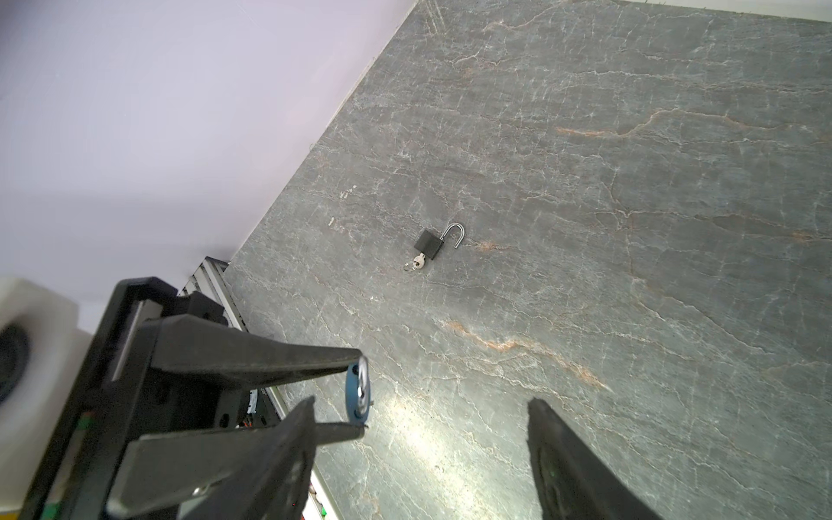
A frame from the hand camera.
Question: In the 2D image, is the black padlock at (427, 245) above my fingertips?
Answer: Yes.

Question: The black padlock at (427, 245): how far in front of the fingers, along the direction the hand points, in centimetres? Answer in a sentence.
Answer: The black padlock at (427, 245) lies ahead of the gripper tips, along the gripper axis, by 29.3 centimetres.

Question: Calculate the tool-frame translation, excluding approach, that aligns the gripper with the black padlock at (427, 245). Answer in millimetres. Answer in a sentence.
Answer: In the gripper's frame, pointing the fingers straight at the black padlock at (427, 245) calls for a shift of 14 millimetres right and 85 millimetres down.

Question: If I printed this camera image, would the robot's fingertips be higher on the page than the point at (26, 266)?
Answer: No.

